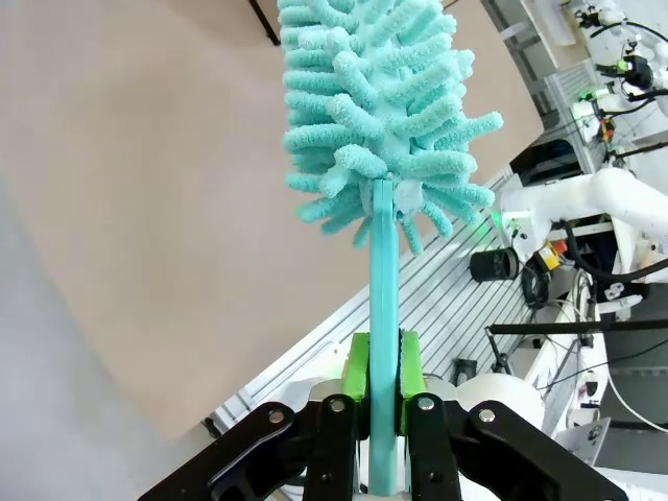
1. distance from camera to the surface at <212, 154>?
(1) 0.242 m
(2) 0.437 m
(2) 0.437 m
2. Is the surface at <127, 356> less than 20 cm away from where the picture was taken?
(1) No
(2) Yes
(1) No
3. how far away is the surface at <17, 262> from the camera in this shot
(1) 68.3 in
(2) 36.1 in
(2) 36.1 in
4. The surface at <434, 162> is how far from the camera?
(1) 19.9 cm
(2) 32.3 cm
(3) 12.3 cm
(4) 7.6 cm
(3) 12.3 cm
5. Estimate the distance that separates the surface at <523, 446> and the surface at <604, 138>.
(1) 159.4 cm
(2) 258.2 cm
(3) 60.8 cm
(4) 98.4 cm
(2) 258.2 cm
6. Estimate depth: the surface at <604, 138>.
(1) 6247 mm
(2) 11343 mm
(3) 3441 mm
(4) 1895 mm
(4) 1895 mm
